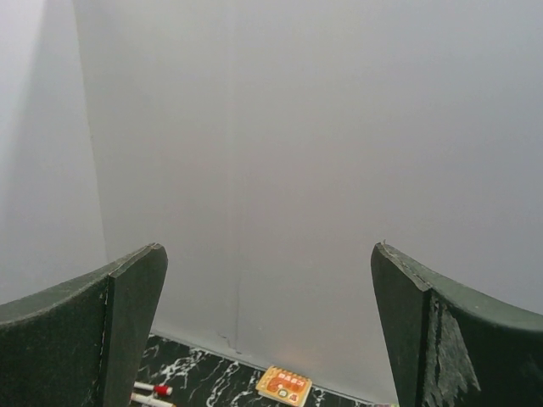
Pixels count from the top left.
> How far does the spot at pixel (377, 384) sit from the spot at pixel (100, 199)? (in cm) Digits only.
82
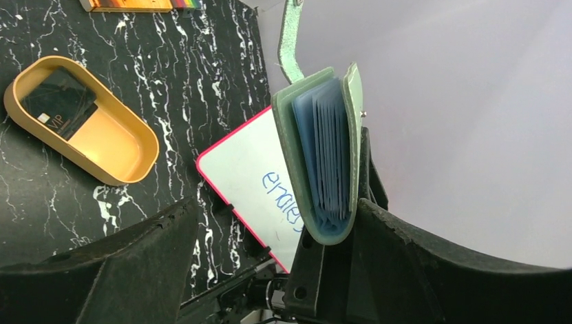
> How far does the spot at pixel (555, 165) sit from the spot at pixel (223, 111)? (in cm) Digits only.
71
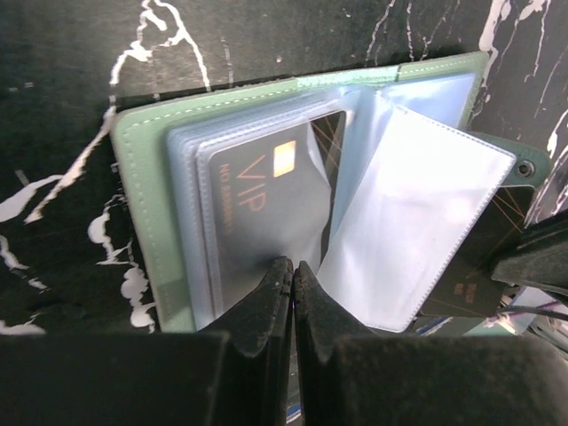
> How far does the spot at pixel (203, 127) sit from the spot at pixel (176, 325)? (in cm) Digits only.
7
